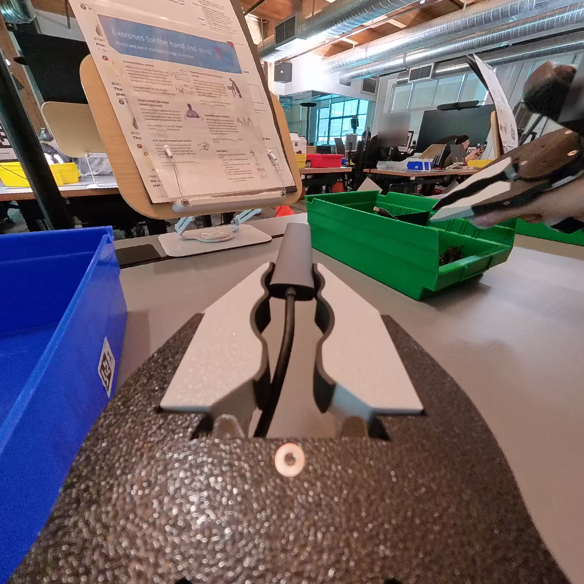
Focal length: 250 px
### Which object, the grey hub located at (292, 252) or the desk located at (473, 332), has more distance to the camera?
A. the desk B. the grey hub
A

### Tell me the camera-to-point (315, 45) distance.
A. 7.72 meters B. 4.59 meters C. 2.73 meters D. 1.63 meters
B

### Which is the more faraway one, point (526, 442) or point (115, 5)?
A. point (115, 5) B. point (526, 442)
A

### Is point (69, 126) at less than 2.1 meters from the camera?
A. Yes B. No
A

